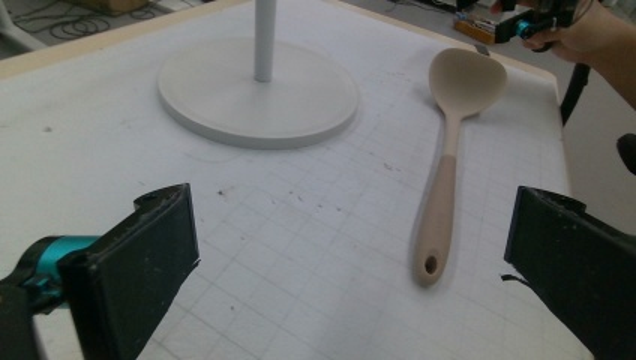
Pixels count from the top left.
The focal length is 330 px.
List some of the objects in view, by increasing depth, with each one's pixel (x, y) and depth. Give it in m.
1. white round stand: [212, 89]; 0.319 m
2. beige ladle: [462, 83]; 0.383 m

